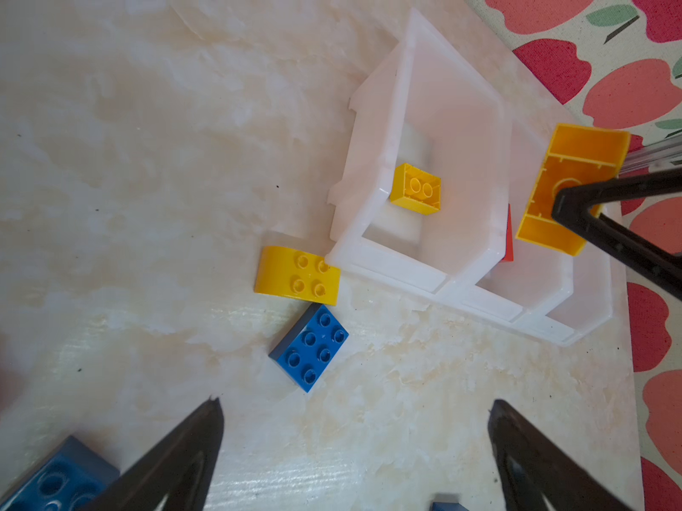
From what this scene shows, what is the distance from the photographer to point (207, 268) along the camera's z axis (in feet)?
0.633

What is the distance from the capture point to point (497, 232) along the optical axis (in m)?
0.226

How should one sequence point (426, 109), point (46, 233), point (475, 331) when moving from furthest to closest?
point (475, 331) > point (426, 109) > point (46, 233)

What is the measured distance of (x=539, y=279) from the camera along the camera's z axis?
29.2 cm

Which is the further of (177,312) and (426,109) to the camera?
(426,109)

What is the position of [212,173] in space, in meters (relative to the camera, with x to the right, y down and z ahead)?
(-0.088, -0.053, 0.200)

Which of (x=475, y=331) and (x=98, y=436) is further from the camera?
(x=475, y=331)

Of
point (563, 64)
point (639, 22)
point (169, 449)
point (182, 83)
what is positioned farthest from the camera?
point (563, 64)

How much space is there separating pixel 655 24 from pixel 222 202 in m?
0.672

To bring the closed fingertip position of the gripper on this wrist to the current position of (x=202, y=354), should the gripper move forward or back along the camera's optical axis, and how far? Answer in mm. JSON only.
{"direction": "forward", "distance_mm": 92}

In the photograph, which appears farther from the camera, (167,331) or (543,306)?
(543,306)

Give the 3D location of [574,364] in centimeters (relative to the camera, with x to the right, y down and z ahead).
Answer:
(36.2, 15.8, 42.8)

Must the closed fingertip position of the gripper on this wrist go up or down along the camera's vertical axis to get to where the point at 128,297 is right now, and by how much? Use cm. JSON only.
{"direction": "up", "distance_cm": 2.7}

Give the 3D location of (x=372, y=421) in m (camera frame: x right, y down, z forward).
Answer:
(0.027, 0.130, 0.242)

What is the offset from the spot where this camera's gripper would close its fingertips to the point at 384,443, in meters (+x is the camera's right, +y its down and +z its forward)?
(0.034, 0.101, 0.151)

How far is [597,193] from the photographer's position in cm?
12.8

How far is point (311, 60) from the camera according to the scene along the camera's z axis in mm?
250

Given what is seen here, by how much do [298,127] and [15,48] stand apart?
158 mm

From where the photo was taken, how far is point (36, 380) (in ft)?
0.494

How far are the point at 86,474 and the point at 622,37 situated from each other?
772 mm

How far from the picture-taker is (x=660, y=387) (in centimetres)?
55.8

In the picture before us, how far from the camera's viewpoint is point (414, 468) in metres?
0.258

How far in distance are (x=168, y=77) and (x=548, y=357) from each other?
0.516m

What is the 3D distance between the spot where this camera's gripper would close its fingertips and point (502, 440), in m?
0.046

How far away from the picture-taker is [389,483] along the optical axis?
24.4cm

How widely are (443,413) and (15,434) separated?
0.976 ft

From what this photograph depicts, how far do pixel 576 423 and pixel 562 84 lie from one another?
0.558 m
